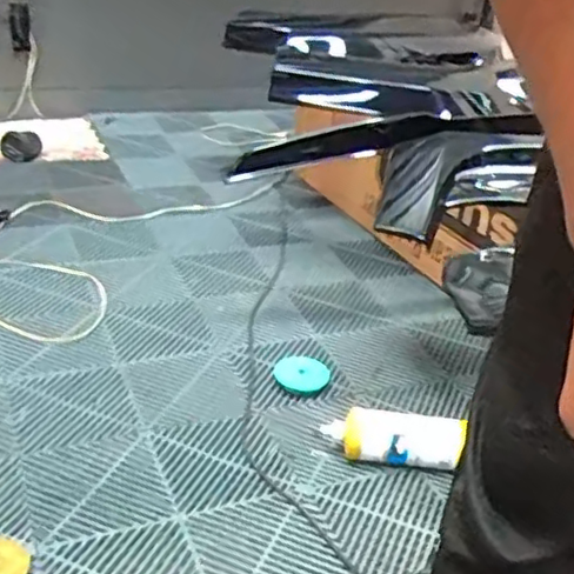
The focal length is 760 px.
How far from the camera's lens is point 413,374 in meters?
1.377

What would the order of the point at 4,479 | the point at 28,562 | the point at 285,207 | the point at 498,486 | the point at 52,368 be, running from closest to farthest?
the point at 498,486
the point at 28,562
the point at 4,479
the point at 52,368
the point at 285,207

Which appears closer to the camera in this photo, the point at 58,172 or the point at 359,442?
the point at 359,442

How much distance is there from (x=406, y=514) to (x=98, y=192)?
47.79 inches

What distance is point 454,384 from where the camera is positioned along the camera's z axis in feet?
4.449

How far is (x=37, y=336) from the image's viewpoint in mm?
1383

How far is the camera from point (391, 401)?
1.312 meters

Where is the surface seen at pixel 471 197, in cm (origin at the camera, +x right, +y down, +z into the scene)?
(28.4, -13.5, 119.4)

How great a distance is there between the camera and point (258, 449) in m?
1.180

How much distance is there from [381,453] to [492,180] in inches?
17.76

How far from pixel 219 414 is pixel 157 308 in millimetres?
336

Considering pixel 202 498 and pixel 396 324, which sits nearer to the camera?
pixel 202 498

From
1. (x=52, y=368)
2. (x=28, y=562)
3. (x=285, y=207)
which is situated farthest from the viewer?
(x=285, y=207)

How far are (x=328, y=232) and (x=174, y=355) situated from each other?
0.663m

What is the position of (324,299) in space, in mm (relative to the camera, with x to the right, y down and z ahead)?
(78, 29, 1599)

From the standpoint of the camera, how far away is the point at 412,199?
1.383 meters

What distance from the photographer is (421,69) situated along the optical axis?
2.114 m

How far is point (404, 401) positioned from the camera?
1.316 m

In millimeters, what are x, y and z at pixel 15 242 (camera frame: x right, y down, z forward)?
(-572, -88, 1644)

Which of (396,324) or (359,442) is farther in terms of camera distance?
(396,324)

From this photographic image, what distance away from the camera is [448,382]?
4.480 ft

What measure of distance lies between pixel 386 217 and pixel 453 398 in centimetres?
34.3

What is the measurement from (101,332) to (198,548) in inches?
21.47
